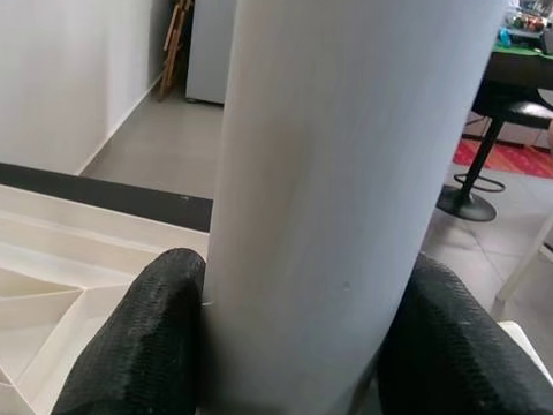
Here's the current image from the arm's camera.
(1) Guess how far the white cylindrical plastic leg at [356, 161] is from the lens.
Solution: 5.7 cm from the camera.
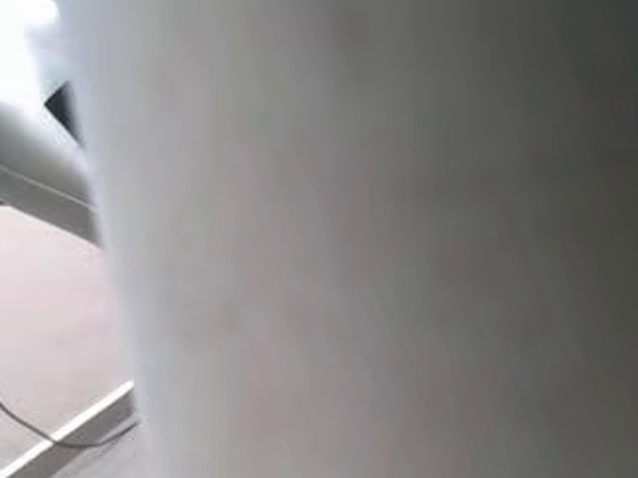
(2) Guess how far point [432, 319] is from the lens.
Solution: 4.5 cm from the camera.
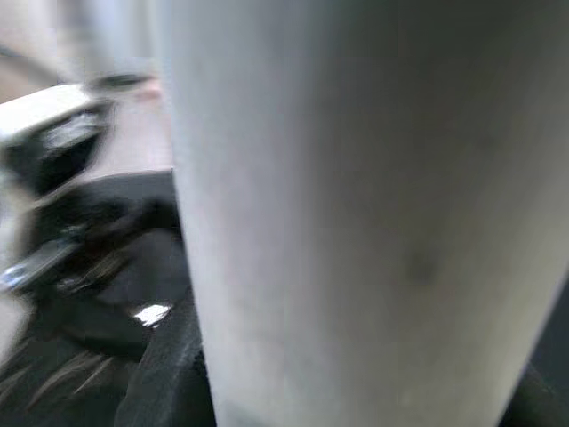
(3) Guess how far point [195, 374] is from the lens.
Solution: 6.3 cm from the camera.
